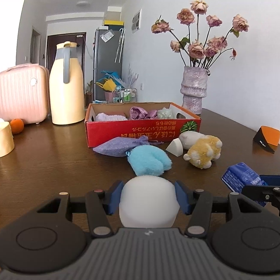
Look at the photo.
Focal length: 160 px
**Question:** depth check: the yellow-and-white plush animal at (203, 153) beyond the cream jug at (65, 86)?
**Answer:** no

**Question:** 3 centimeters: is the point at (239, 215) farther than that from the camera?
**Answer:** yes

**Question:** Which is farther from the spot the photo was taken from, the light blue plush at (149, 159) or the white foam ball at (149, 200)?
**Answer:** The light blue plush, I'd say.

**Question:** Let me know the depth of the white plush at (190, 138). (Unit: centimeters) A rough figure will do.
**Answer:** Roughly 39 centimeters from the viewpoint.

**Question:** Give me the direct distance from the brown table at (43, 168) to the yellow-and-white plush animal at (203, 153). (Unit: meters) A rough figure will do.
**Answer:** roughly 0.36 meters

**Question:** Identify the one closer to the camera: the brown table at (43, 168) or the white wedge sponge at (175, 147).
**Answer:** The brown table is nearer the lens.

